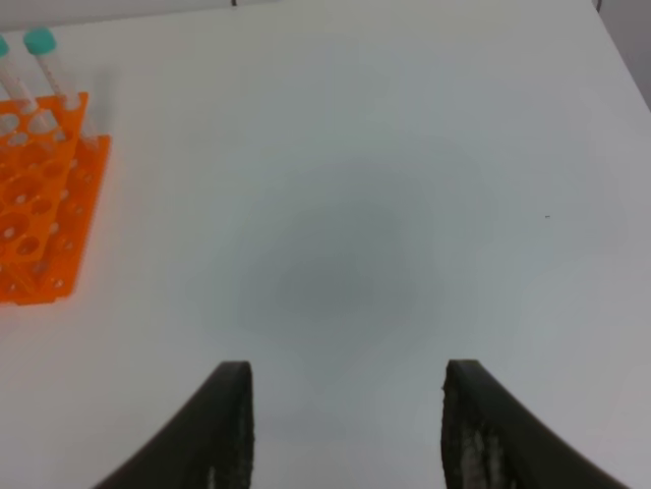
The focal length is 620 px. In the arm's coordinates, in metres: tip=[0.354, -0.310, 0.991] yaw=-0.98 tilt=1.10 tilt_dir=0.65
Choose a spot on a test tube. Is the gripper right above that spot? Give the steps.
Test tube: at (39, 41)
Going straight down, the gripper lands: below the image
Error right in the image ≈ -0.214 m
Error up in the image ≈ 0.352 m
Image right, in the arm's axes = (cos(yaw), sin(yaw)) = (cos(-0.98), sin(-0.98)) = (0.557, -0.830)
Image up, in the arm's axes = (-sin(yaw), cos(yaw)) = (0.830, 0.557)
Move = error right · image right + error up · image up = -0.214 · (0.557, -0.830) + 0.352 · (0.830, 0.557) = (0.173, 0.374) m
New position = tip + move = (0.354, -0.310) + (0.173, 0.374) = (0.527, 0.064) m
Distance to move = √(0.173² + 0.374²) = 0.412 m
Lined up (within 0.02 m)? 0.412 ≥ 0.02, so no
